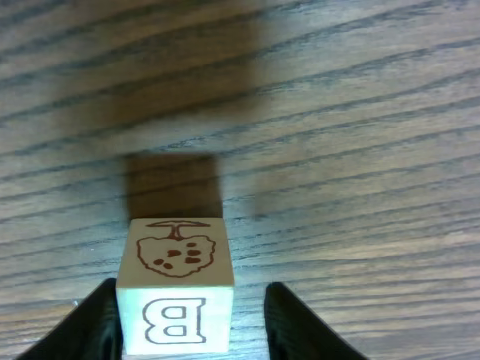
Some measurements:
the brown drawing near [174, 255] lateral position vs fingertips - 0.8 cm to the left.
depth to the brown drawing near [174, 255] - 9.0 cm.
the brown drawing near [174, 255] offset above or below gripper aim (wrist camera) - 1.4 cm up.
